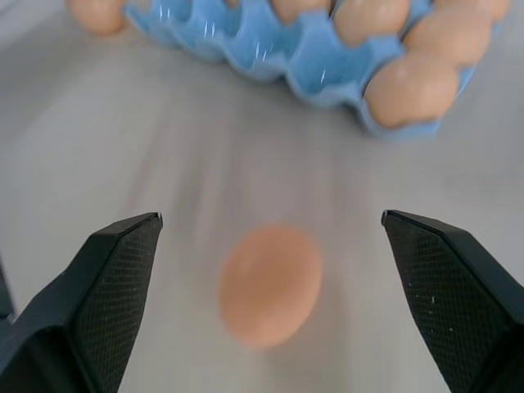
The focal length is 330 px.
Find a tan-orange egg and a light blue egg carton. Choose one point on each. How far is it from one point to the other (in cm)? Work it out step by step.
Tan-orange egg: at (413, 89), depth ≈ 17.2 cm
Light blue egg carton: at (328, 73), depth ≈ 21.0 cm
Offset in the image plane ≈ 4.4 cm
Depth offset = 21.0 − 17.2 = 3.8 cm
Straight-line distance = √(offset in the image plane² + depth offset²) = √(4.4² + 3.8²) = 5.8 cm
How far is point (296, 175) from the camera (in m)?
0.187
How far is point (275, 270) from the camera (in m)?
0.135
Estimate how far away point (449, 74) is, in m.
0.168
